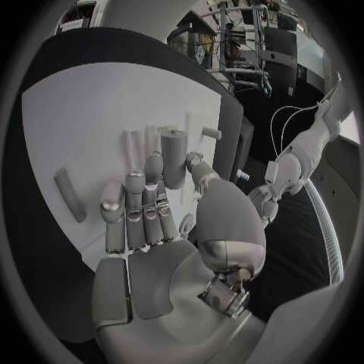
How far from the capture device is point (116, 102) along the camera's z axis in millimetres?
90

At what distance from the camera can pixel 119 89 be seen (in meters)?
0.09

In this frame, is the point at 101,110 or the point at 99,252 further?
the point at 99,252

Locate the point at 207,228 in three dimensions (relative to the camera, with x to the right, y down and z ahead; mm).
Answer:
(18, 24, 61)

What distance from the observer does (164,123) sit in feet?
0.49

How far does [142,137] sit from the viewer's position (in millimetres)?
127

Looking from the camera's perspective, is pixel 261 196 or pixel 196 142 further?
pixel 261 196

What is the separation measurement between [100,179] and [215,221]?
12.9cm

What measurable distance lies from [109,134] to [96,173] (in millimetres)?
40

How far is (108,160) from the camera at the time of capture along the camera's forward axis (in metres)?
0.10

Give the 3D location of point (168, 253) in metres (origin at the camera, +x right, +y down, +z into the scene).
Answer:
(-0.008, 0.044, 0.071)

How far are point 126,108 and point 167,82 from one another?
0.07 m

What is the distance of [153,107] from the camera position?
127 millimetres

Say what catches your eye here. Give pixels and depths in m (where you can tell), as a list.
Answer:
- upright grey cylinder [172, 155]: 0.123 m
- flat grey bar [68, 195]

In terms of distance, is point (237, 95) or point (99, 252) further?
point (237, 95)

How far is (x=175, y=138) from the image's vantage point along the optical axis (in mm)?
114

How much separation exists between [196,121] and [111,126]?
16.3 cm

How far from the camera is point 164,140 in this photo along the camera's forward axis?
4.62 inches
